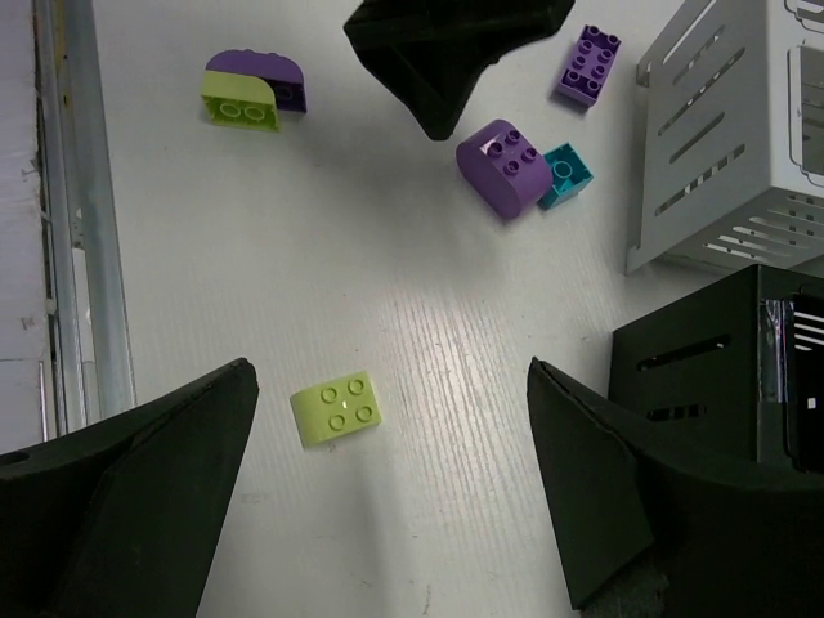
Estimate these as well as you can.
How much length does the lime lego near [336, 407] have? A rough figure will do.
Around 50 mm, longest side.
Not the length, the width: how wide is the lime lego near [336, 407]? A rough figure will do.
32 mm, roughly.
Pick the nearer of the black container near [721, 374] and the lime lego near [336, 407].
Pretty sure it's the black container.
